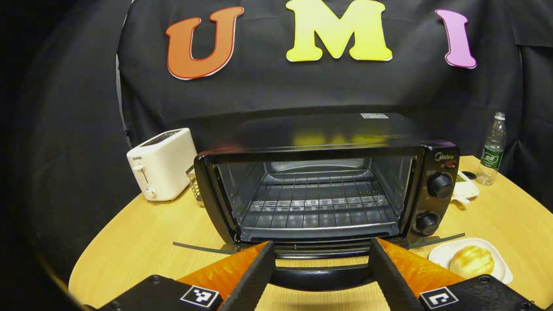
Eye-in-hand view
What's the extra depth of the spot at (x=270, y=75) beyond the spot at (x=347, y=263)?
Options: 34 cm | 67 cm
34 cm
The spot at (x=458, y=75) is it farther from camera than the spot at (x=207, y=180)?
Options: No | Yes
Yes
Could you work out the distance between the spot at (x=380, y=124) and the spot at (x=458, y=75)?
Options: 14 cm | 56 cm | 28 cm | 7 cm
56 cm
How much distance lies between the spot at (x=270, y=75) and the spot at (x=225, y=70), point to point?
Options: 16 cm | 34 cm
16 cm
